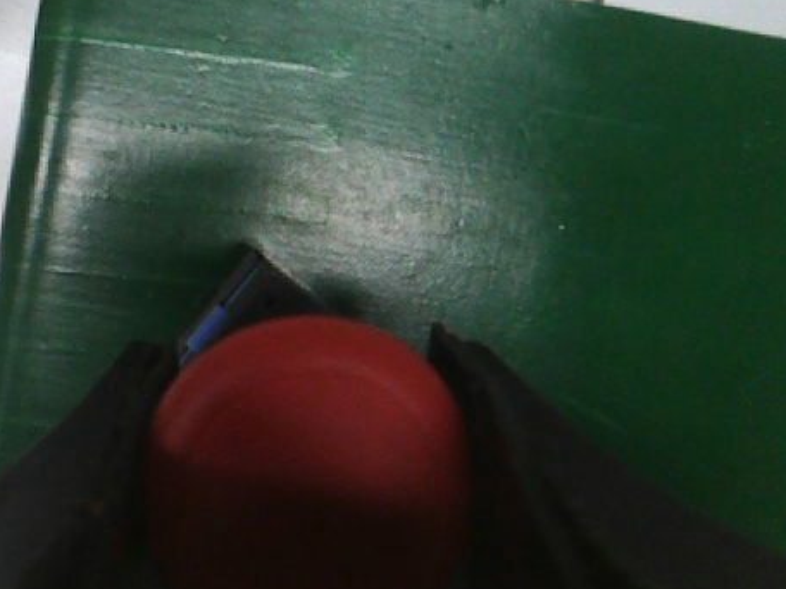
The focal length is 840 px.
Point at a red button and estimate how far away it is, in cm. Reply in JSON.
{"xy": [309, 457], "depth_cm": 9.9}
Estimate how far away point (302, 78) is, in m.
0.168
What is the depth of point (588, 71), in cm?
17.2
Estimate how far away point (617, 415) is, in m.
0.174
